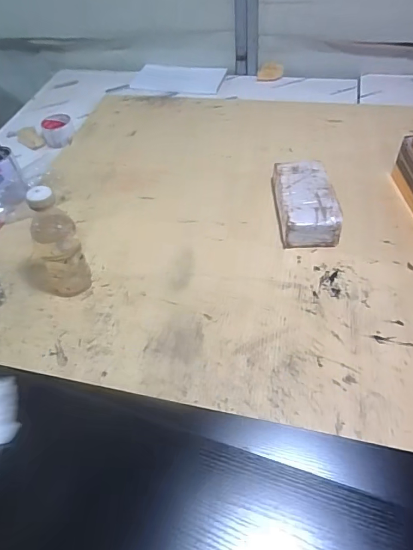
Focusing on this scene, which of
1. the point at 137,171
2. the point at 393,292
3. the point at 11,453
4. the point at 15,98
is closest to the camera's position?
the point at 11,453

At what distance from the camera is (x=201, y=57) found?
1.390 metres

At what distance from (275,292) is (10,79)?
58.58 inches

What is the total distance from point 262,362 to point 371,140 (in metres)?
0.701

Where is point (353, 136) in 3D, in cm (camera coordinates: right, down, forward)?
(37.8, -35.4, 104.5)

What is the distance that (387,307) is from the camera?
705mm

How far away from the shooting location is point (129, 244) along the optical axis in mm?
843

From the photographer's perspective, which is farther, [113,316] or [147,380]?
[113,316]

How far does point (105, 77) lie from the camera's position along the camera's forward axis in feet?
4.676

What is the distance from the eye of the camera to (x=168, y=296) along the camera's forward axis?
746mm

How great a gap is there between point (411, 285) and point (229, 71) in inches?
38.98

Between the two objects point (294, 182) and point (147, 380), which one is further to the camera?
point (294, 182)

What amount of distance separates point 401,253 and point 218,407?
1.528 ft

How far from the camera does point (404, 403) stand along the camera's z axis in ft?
1.934

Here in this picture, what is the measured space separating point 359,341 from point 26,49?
156.4 centimetres

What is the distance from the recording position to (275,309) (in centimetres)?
71.3

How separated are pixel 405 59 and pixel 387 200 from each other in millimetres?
723

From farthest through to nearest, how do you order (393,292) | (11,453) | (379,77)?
(379,77) > (393,292) > (11,453)

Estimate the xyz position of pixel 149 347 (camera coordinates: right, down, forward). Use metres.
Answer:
(-0.096, 0.120, 0.680)

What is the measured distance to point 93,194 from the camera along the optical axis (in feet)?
3.162

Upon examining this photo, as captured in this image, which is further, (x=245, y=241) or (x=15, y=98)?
(x=15, y=98)

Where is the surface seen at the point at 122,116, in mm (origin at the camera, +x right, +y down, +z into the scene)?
(-250, -471, 1210)

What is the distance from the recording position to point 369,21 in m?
1.283
